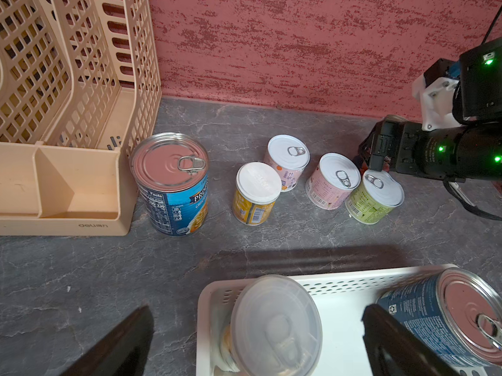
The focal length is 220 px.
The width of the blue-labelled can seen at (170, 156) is 7.6 centimetres.
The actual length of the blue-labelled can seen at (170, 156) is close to 13.0 centimetres.
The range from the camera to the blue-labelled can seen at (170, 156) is 26.1 centimetres.
